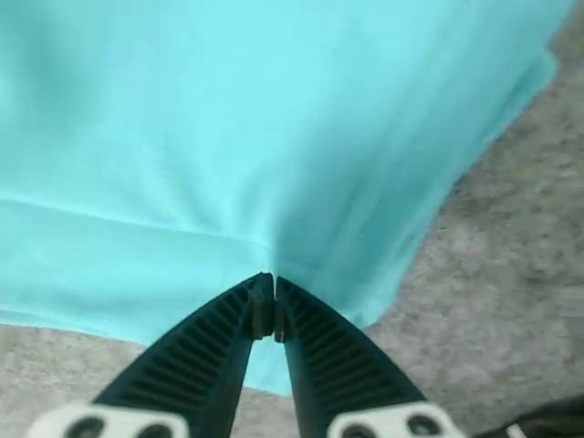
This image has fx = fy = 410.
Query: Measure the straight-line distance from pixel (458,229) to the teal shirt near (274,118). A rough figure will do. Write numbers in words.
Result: Seven centimetres.
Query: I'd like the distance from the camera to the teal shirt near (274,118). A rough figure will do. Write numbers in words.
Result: Twelve centimetres.
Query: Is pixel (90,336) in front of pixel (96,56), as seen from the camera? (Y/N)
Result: N.
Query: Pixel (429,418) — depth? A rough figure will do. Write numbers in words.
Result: Seven centimetres.
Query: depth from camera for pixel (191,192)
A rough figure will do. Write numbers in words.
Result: Thirteen centimetres.
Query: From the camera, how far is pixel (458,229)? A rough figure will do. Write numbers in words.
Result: Fourteen centimetres.
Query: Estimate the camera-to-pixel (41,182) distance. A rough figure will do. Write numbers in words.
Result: Fourteen centimetres.
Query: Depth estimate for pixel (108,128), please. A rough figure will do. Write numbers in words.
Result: Thirteen centimetres.
